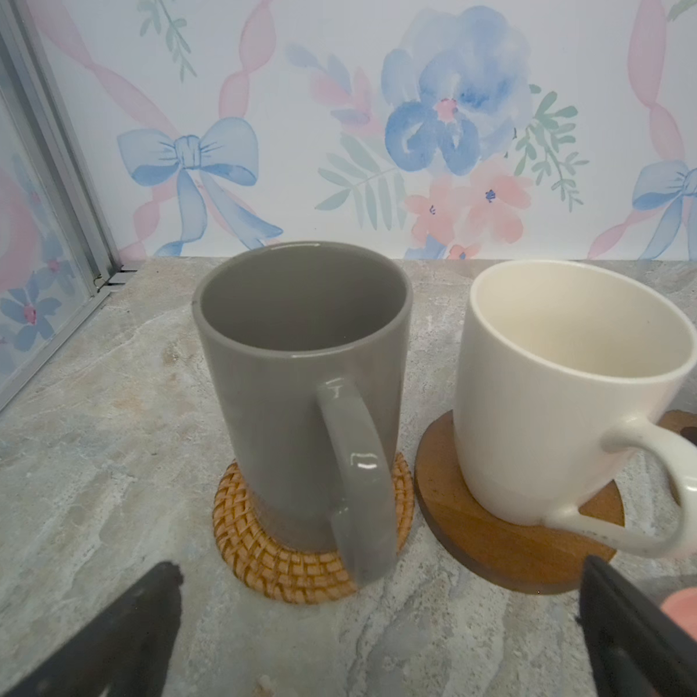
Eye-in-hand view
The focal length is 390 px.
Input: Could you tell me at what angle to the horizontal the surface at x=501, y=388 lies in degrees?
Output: About 85°
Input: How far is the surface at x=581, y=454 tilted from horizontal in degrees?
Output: About 80°
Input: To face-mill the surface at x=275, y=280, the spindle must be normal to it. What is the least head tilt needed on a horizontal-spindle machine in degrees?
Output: About 14°
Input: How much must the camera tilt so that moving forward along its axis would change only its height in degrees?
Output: About 53°
